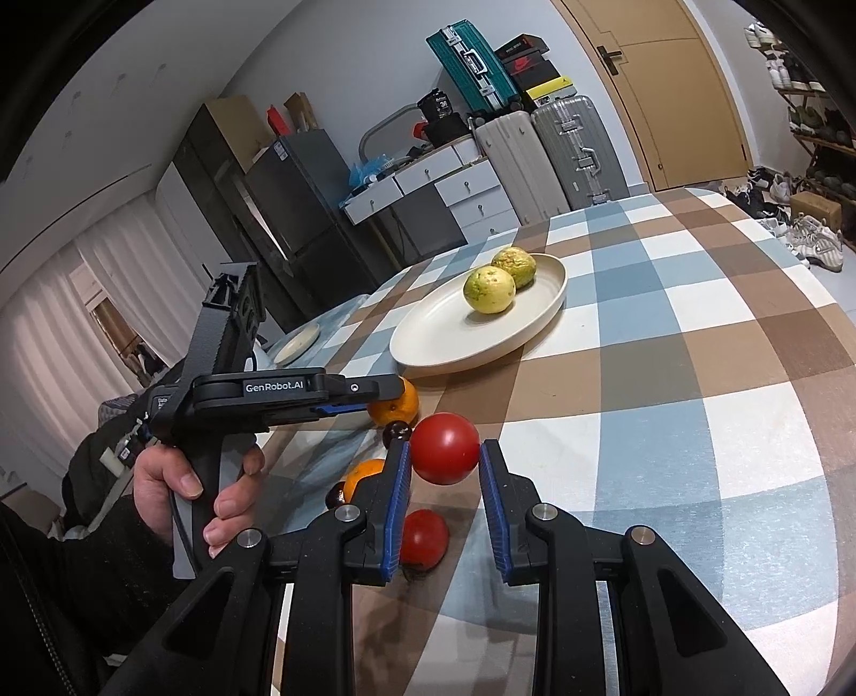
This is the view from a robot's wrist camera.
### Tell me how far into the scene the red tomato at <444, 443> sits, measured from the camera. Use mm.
It's 122mm away.

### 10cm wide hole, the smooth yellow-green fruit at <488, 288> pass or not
Yes

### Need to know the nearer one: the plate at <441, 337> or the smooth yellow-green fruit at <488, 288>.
The smooth yellow-green fruit is closer to the camera.

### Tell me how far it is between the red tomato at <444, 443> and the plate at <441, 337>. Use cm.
I get 25cm.

